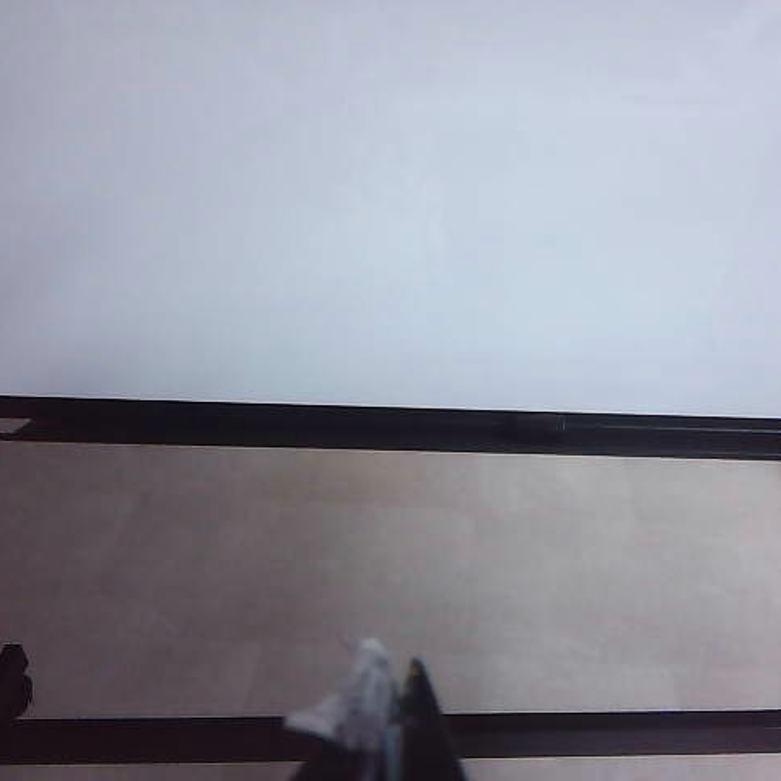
> The gripper tips — how far from the whiteboard at pixel (453,196)? A rough figure will do.
328 mm.
